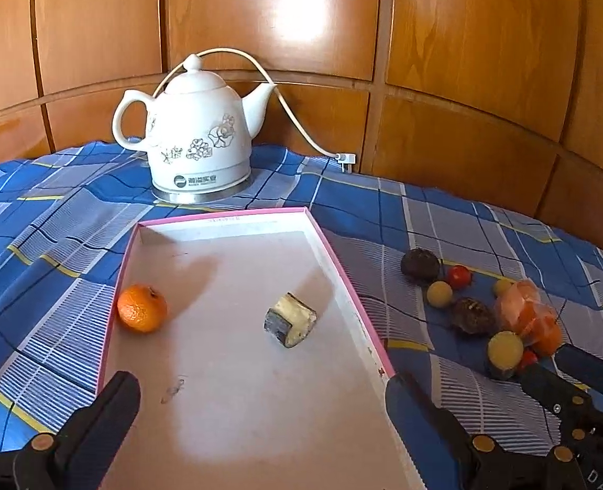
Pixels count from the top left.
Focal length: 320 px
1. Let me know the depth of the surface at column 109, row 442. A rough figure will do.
Roughly 7cm from the viewpoint.
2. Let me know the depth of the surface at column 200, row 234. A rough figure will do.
Roughly 34cm from the viewpoint.
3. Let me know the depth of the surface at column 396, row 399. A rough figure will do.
Roughly 10cm from the viewpoint.
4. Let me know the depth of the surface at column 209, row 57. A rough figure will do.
Roughly 49cm from the viewpoint.
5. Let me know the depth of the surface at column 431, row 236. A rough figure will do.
Roughly 41cm from the viewpoint.
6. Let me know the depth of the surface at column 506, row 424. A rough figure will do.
Roughly 19cm from the viewpoint.
